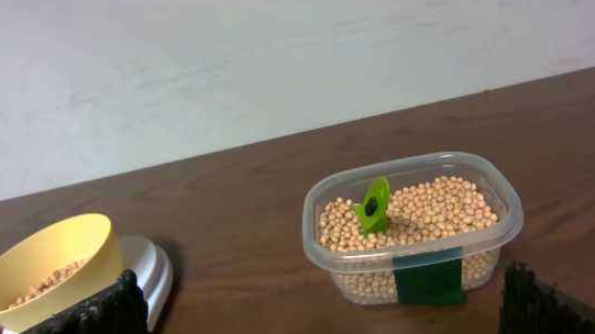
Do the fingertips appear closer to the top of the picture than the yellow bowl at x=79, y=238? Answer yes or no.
No.
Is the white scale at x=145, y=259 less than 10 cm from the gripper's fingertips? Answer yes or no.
No.
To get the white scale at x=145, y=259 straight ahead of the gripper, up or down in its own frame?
Down.
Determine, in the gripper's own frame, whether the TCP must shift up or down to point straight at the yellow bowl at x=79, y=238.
Down.
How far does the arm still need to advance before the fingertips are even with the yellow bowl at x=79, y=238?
Roughly 227 mm.
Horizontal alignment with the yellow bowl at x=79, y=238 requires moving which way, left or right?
Left.
